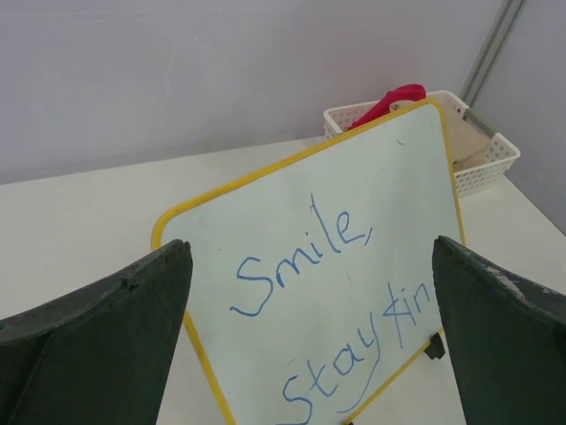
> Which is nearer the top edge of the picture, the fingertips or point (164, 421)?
the fingertips
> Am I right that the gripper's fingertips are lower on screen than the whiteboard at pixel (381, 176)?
yes
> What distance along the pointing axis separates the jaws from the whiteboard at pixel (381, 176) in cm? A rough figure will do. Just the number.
20
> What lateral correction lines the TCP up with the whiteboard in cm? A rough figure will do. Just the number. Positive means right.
7
